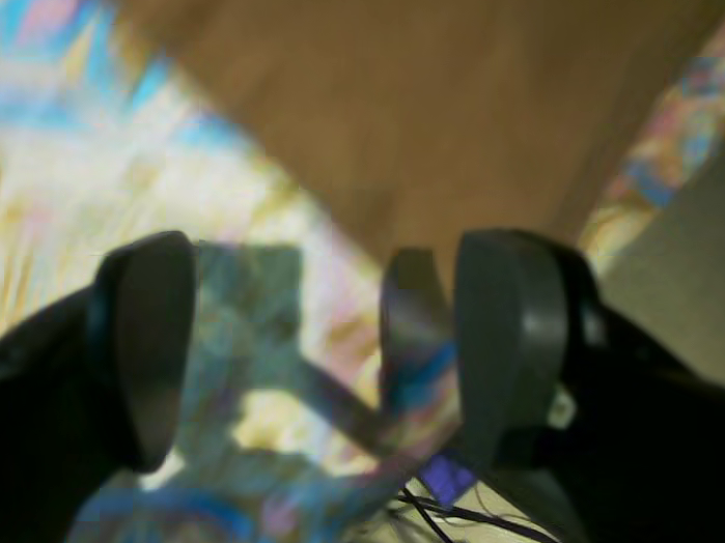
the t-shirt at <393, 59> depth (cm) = 16.0
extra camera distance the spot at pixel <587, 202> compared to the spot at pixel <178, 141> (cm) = 4.5
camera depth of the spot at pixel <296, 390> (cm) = 15.6
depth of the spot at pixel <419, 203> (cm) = 16.6
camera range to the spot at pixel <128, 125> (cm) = 13.7
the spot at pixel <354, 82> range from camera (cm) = 15.6
